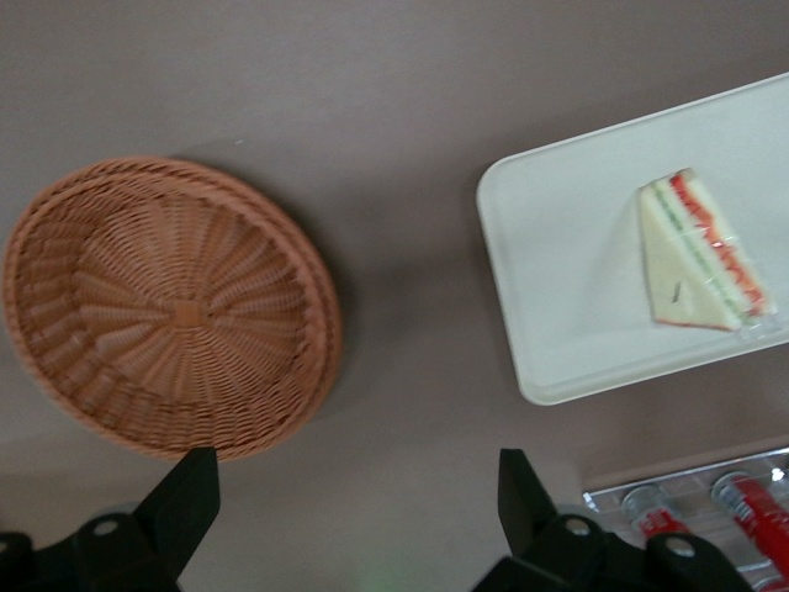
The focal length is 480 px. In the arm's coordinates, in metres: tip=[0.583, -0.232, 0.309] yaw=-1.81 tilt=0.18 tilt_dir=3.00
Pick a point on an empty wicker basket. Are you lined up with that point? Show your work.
Empty wicker basket: pixel (173, 308)
Spot straight below the gripper: (376, 247)
Gap right in the picture ≈ -0.197 m
Gap up in the picture ≈ -0.054 m
Picture right, in the arm's axes = (cos(yaw), sin(yaw)) = (cos(-1.81), sin(-1.81)) = (-0.237, -0.972)
Picture up, in the arm's axes = (-sin(yaw), cos(yaw)) = (0.972, -0.237)
Move = gap right · picture right + gap up · picture up = -0.197 · (-0.237, -0.972) + (-0.054) · (0.972, -0.237) = (-0.006, 0.204) m
Goal = tip + move = (0.583, -0.232) + (-0.006, 0.204) = (0.577, -0.028) m
Length of the move = √((-0.006)² + 0.204²) = 0.204 m
Lined up (within 0.02 m)? 0.204 ≥ 0.02, so no
